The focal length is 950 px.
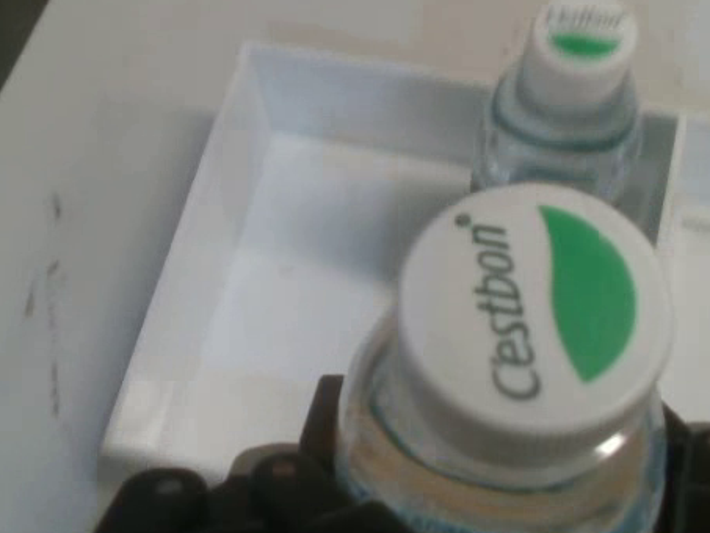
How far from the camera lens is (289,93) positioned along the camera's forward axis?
0.459m

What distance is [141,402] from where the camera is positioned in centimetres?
39.0

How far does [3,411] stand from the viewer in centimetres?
45.7

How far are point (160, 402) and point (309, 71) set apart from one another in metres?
0.165

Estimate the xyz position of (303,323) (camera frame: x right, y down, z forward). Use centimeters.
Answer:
(-2.5, 2.8, 46.1)

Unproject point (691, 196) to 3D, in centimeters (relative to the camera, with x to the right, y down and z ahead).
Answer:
(16.0, -3.3, 46.6)

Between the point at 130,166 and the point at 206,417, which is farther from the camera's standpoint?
the point at 130,166

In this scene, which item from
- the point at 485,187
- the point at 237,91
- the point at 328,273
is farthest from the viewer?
the point at 328,273

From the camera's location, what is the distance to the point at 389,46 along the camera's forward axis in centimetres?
51.5

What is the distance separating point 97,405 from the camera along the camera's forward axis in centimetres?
45.5

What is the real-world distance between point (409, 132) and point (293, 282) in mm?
94

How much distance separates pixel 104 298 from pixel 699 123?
0.290 meters

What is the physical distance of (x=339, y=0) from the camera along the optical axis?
0.527 m

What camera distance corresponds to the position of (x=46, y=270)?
481 mm

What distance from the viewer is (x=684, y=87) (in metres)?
0.494

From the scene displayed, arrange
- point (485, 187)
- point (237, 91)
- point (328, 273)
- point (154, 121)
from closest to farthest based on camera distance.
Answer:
point (485, 187) → point (237, 91) → point (328, 273) → point (154, 121)

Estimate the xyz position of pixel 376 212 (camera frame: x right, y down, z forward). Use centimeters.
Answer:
(1.1, -2.7, 47.9)

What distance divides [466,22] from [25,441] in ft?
1.030

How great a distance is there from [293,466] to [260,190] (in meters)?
0.363

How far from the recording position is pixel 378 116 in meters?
0.463

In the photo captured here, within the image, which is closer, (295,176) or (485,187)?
(485,187)

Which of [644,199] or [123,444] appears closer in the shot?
[123,444]

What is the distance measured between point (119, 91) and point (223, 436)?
0.202 m
